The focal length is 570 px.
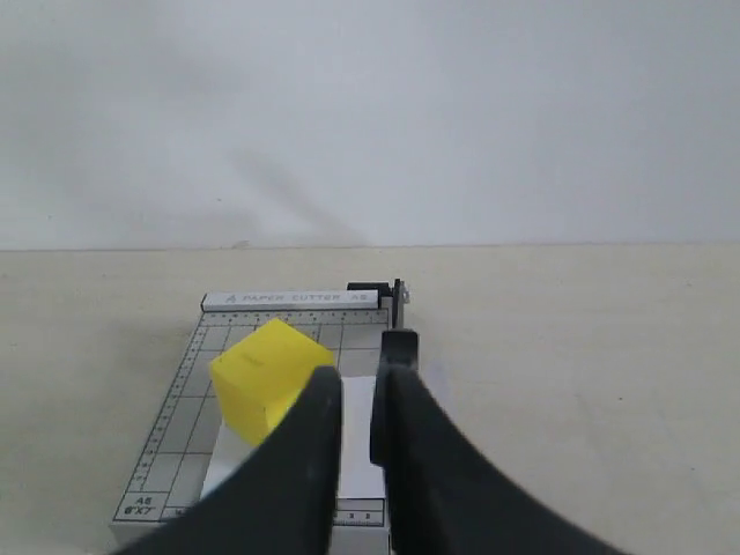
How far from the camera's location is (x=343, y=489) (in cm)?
37.0

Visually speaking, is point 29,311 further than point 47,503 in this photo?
Yes

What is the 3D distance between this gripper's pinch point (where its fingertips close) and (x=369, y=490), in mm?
277

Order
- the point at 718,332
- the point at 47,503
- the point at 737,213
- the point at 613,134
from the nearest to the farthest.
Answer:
the point at 47,503 → the point at 718,332 → the point at 613,134 → the point at 737,213

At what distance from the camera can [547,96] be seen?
544 mm

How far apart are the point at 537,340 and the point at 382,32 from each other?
0.313m

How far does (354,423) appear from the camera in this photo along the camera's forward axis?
0.411 metres

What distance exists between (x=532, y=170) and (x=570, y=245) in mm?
105

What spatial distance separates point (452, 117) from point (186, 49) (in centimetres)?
26.4

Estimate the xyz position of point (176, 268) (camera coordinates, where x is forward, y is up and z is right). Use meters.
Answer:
(0.653, -0.026, -0.214)

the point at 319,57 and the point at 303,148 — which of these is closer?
the point at 319,57

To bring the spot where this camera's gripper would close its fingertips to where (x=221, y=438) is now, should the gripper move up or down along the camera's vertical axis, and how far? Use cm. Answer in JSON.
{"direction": "down", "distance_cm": 10.3}

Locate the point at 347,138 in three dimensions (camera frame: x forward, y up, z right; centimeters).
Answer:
(58.7, 11.0, -1.7)

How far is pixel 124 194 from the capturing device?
654 millimetres

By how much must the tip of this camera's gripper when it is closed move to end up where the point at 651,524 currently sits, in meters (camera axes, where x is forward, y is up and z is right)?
(0.257, -0.148, 0.188)

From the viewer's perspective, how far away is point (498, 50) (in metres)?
0.522

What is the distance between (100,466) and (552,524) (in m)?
0.457

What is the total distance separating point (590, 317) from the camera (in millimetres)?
539

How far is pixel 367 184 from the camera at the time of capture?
2.024ft

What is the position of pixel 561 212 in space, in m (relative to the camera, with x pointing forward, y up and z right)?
(0.615, 0.036, 0.211)

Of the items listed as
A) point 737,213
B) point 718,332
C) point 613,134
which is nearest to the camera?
point 718,332

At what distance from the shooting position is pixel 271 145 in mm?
601

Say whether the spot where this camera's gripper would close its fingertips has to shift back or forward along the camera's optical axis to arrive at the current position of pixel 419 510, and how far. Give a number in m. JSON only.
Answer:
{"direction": "back", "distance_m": 0.045}

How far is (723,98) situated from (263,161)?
448mm

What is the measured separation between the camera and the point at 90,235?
693 millimetres

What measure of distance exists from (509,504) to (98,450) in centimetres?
46.2

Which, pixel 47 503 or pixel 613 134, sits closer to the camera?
pixel 47 503
